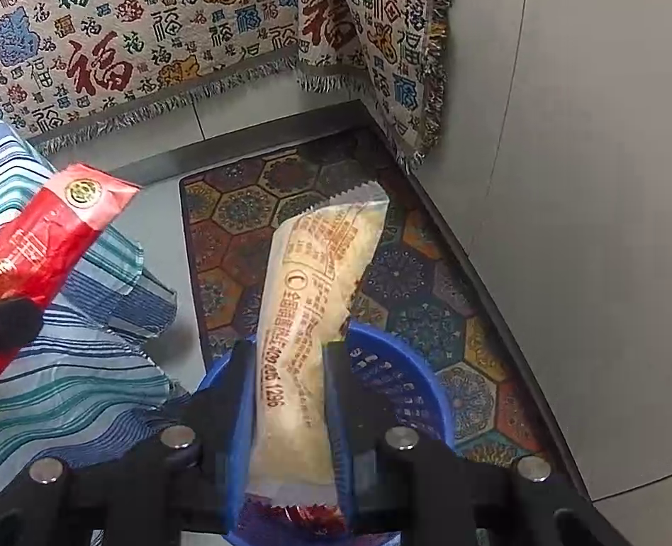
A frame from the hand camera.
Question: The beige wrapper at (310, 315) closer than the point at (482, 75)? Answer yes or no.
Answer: yes

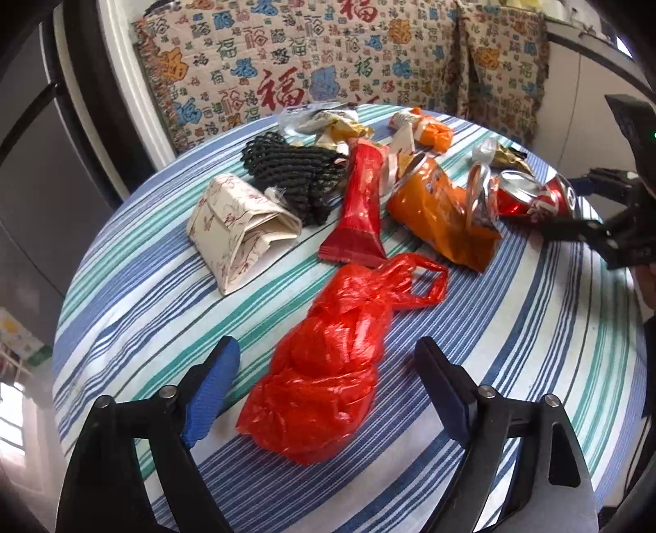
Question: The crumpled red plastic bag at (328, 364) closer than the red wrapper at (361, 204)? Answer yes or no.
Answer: yes

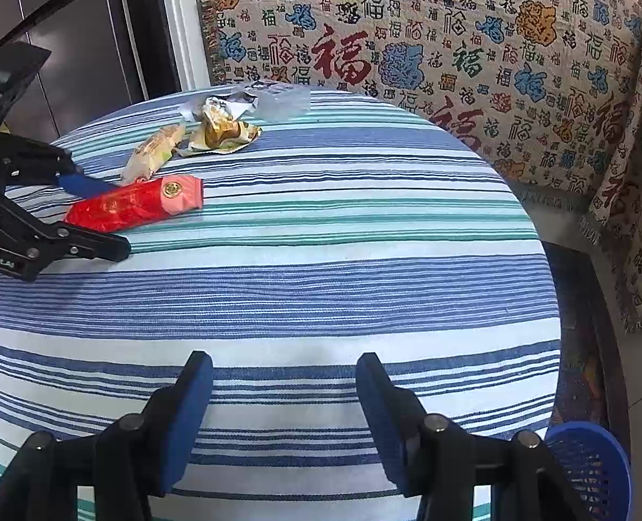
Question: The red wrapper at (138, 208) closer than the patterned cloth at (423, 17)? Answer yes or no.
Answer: yes

